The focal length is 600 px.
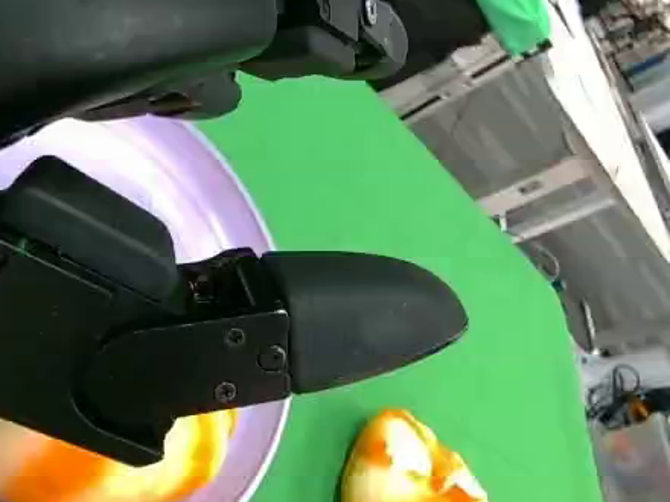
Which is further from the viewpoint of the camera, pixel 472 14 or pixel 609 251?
pixel 609 251

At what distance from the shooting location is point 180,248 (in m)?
0.27

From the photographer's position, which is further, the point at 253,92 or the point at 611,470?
the point at 611,470

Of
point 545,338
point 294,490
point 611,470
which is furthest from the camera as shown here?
point 611,470

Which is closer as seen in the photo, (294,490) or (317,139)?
(294,490)

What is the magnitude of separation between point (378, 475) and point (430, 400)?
125mm

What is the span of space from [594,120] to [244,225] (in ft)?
3.73

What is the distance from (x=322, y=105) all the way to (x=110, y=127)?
0.22 m

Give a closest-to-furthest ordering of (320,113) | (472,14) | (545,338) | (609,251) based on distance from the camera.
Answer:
(320,113) < (545,338) < (472,14) < (609,251)

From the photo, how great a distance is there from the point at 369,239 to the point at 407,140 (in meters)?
0.16

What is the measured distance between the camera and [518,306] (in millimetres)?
604

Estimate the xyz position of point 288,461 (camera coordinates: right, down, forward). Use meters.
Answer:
(-0.022, 0.100, 0.289)

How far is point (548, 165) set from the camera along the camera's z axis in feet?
4.14

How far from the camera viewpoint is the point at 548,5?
106.4 centimetres

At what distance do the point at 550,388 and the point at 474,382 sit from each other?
151 millimetres

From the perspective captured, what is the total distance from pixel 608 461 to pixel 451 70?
149.0 centimetres

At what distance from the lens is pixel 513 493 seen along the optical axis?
44.7cm

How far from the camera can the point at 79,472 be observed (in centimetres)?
18.4

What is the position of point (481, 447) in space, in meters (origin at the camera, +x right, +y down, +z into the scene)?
(0.102, 0.138, 0.437)

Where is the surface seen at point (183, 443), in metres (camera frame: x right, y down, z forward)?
(-0.052, 0.066, 0.207)

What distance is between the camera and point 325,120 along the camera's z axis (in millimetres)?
449

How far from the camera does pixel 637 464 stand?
6.186 ft

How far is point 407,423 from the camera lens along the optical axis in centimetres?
31.8
